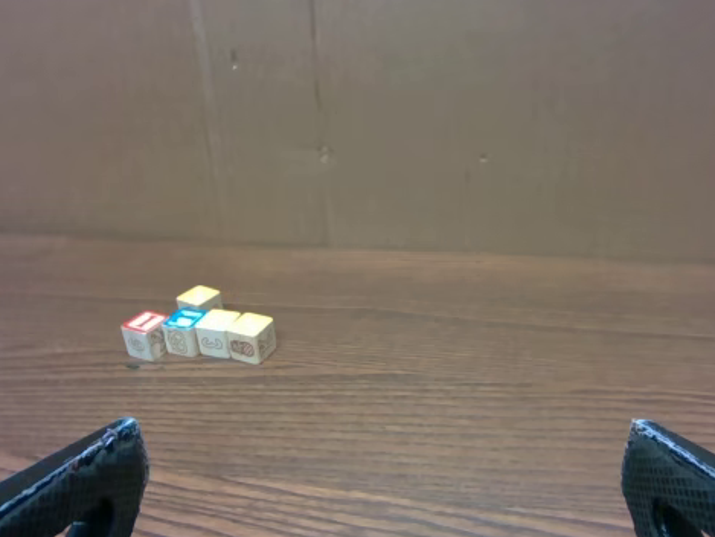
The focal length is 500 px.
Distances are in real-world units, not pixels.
how far is it the spot at pixel (381, 389) to the spot at pixel (346, 417)
Roughly is fine. Tell me briefly.
~0.04 metres
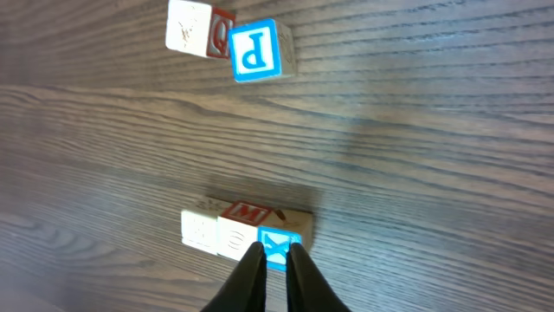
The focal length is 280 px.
how far is it the spot at pixel (445, 199) to the spot at pixel (454, 28)
Roughly is fine. Tell me briefly.
~0.10 metres
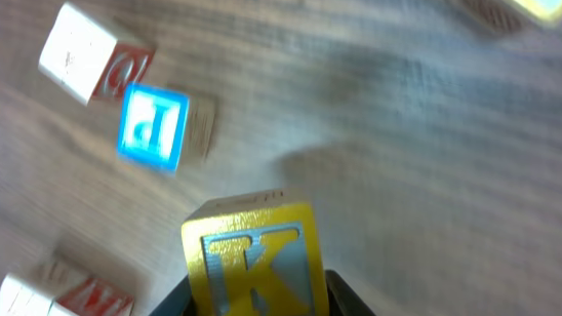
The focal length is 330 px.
how far is it the spot at pixel (432, 288) to the spot at pixel (307, 270)
Roughly is fine. Tell me briefly.
~0.10 metres
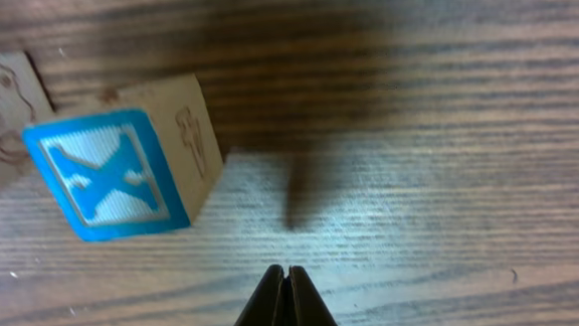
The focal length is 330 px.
how far is it the spot at pixel (284, 286) to the spot at pixel (560, 33)
Roughly is fine. Tell me briefly.
~0.09 metres
